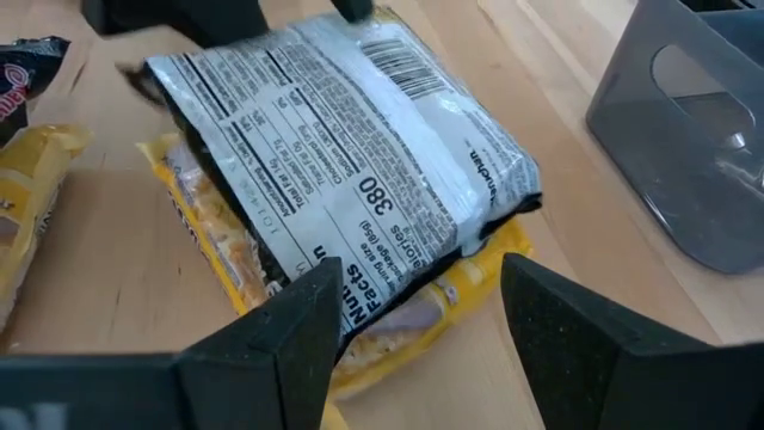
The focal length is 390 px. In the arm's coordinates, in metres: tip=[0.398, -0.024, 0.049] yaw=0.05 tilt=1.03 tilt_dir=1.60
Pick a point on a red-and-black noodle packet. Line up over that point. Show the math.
Red-and-black noodle packet: pixel (32, 55)
Spot straight below the gripper: (417, 283)
Error right in the picture ≈ -0.151 m
Error up in the picture ≈ 0.092 m
Picture right, in the arm's axes = (cos(yaw), sin(yaw)) = (cos(0.05), sin(0.05)) = (0.999, 0.050)
Picture up, in the arm's axes = (-sin(yaw), cos(yaw)) = (-0.050, 0.999)
Move = error right × picture right + error up × picture up = -0.151 × (0.999, 0.050) + 0.092 × (-0.050, 0.999) = (-0.155, 0.084) m
Goal = tip + move = (0.398, -0.024) + (-0.155, 0.084) = (0.243, 0.060) m
Length of the move = √((-0.155)² + 0.084²) = 0.176 m
Lined up before moving (within 0.02 m)? 0.176 ≥ 0.02, so no
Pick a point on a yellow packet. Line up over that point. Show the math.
Yellow packet: pixel (43, 147)
Spot straight below the gripper: (417, 283)
Error right in the picture ≈ -0.155 m
Error up in the picture ≈ 0.072 m
Picture right, in the arm's axes = (cos(yaw), sin(yaw)) = (cos(0.05), sin(0.05)) = (0.999, 0.050)
Picture up, in the arm's axes = (-sin(yaw), cos(yaw)) = (-0.050, 0.999)
Move = error right × picture right + error up × picture up = -0.155 × (0.999, 0.050) + 0.072 × (-0.050, 0.999) = (-0.158, 0.064) m
Goal = tip + move = (0.398, -0.024) + (-0.158, 0.064) = (0.240, 0.040) m
Length of the move = √((-0.158)² + 0.064²) = 0.170 m
Lined up before moving (within 0.02 m)? 0.170 ≥ 0.02, so no
